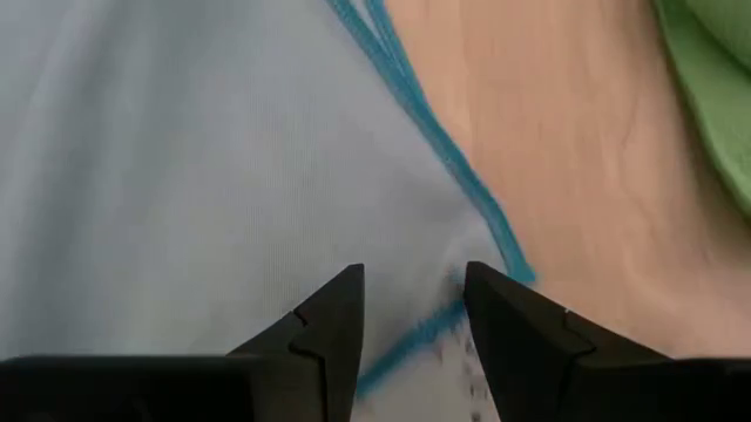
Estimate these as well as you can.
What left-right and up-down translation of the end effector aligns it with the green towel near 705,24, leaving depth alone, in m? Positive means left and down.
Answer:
(-0.109, -0.072)
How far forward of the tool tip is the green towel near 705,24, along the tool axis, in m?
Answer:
0.057
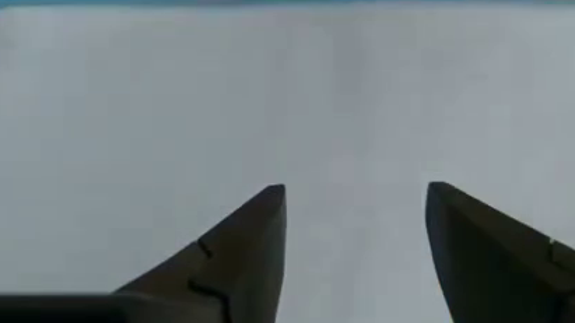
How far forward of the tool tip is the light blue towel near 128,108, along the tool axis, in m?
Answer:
0.091
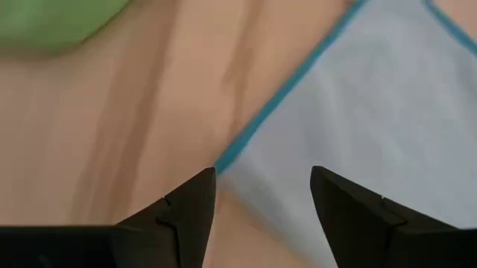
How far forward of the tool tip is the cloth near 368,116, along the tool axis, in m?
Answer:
0.056
